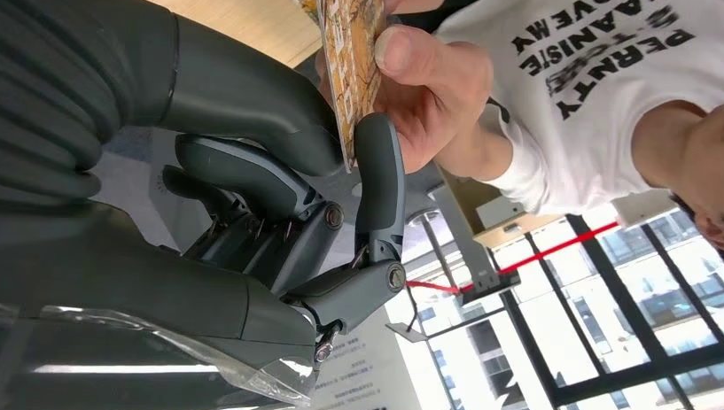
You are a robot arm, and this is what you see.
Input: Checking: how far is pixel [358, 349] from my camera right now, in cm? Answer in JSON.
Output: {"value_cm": 544}
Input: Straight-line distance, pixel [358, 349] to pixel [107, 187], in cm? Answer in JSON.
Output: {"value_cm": 434}
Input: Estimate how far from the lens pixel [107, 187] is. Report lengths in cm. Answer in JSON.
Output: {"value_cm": 187}
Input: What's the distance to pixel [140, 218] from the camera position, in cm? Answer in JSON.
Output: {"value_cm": 219}
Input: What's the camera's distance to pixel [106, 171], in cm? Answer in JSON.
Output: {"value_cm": 178}
